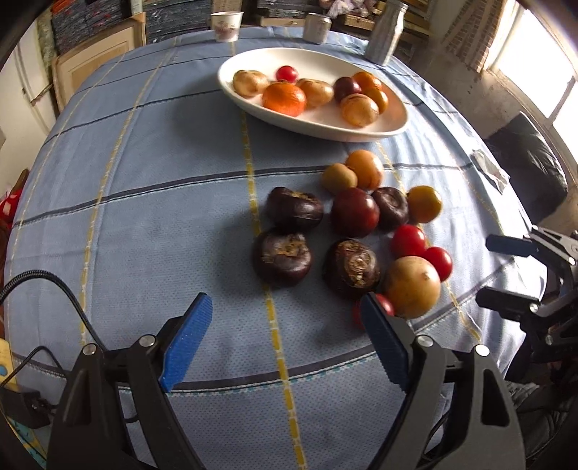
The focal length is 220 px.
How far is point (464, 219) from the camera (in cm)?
21.1
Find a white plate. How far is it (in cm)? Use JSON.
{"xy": [392, 119], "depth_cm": 24.1}
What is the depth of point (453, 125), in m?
0.33
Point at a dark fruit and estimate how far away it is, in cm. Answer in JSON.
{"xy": [281, 258], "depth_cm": 14.0}
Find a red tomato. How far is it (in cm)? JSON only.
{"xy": [408, 242], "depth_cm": 15.6}
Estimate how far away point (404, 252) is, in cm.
15.8
